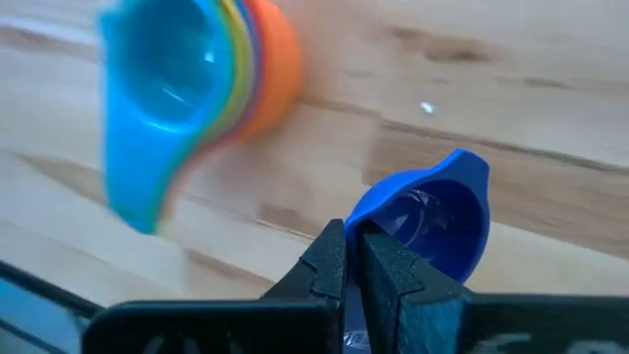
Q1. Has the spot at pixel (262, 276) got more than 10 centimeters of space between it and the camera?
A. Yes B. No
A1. A

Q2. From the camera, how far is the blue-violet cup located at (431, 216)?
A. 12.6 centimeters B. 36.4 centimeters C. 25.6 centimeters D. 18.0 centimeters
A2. A

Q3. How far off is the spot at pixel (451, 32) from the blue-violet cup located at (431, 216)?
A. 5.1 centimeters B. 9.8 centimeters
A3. B

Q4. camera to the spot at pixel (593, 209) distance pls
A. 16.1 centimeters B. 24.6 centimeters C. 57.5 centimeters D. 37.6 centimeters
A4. A

